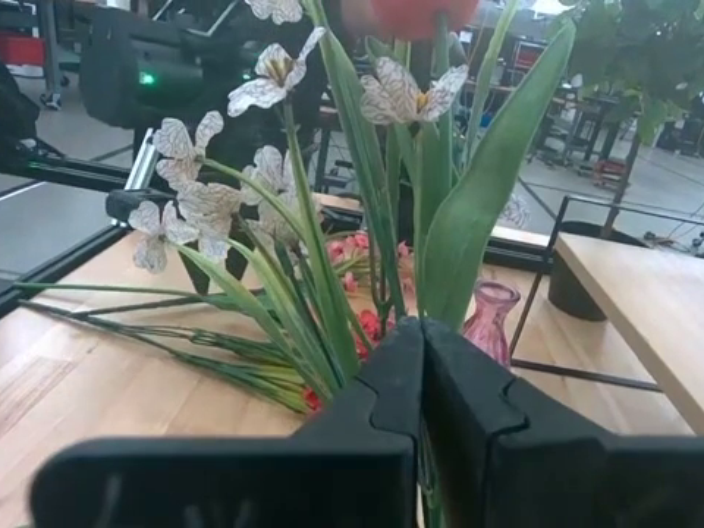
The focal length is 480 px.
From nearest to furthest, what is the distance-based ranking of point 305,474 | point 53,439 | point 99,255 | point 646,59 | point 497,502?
point 305,474 < point 497,502 < point 53,439 < point 646,59 < point 99,255

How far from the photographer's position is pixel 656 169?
13.814ft

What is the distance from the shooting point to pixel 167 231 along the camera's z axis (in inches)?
9.02

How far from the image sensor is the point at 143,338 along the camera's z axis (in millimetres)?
422

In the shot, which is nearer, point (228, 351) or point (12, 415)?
point (12, 415)

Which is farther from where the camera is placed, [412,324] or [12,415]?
[12,415]

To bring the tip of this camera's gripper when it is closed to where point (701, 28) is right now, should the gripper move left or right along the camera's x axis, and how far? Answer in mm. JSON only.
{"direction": "right", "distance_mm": 309}

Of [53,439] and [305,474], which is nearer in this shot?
[305,474]

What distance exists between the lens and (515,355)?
49.5 cm

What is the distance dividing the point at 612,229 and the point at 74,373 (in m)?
0.590

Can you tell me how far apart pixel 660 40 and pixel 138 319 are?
56.3 centimetres

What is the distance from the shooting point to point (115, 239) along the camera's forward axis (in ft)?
1.942

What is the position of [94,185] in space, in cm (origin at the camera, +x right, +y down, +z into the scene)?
(-38.2, -11.7, 72.5)

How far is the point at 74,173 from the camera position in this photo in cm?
72.3

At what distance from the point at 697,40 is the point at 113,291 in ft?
2.018

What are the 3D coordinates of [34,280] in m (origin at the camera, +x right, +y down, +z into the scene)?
(-0.309, 0.017, 0.479)

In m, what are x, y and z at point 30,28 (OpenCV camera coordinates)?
(-2.417, -1.772, 3.678)

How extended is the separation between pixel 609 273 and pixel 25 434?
1.365 feet

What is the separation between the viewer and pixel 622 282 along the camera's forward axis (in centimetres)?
33.1

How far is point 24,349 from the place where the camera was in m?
0.391

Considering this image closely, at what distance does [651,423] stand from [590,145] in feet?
14.353

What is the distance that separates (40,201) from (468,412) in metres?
3.067

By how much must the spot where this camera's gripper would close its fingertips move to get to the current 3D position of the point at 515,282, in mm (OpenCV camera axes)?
(215, 8, 552)

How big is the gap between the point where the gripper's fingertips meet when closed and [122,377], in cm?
33.9

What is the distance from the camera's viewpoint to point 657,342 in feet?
0.840

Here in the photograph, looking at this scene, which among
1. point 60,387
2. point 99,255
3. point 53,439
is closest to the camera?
point 53,439

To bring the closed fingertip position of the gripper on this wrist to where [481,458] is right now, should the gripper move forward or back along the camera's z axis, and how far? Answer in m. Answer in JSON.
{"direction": "back", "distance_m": 0.043}
